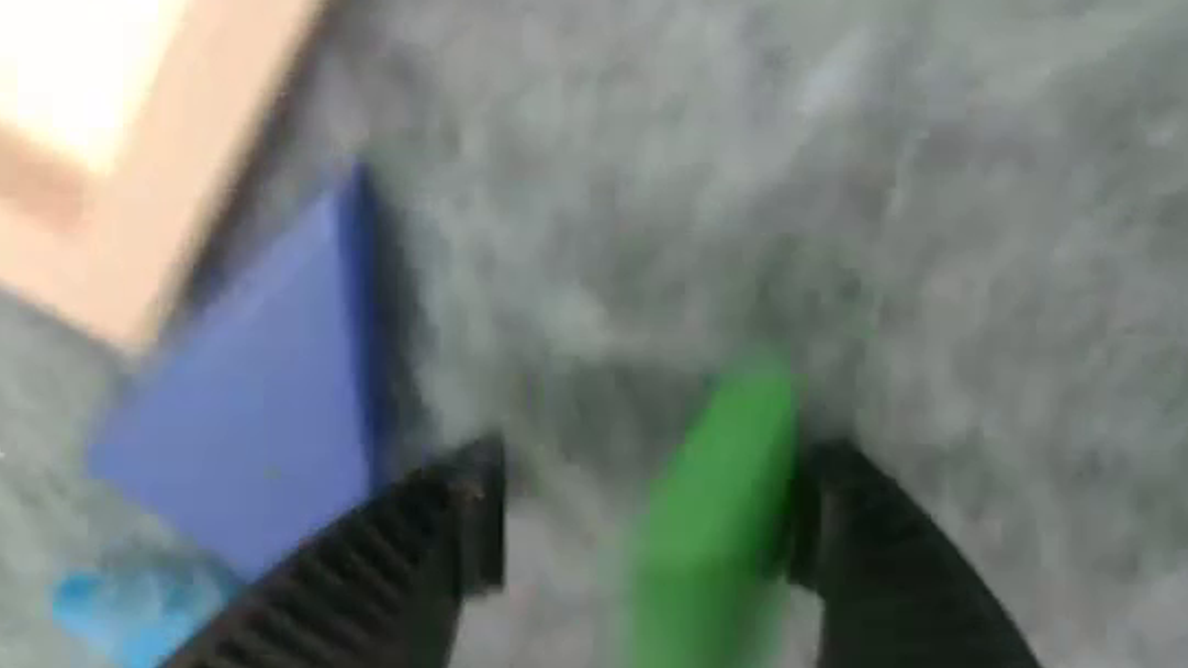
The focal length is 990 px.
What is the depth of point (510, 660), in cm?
13.3
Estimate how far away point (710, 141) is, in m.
0.098
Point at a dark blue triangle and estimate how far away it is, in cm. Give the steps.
Location: (244, 440)
Edge pixels: (211, 305), (377, 472)
Size in pixels = sqrt((377 - 211)^2 + (472 - 305)^2) = 235 px
Actual size ≈ 2.6 cm
Depth = focal length * actual size / size in pixels = 990 * 2.6 / 235 = 11.0 cm
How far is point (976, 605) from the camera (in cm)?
9.2
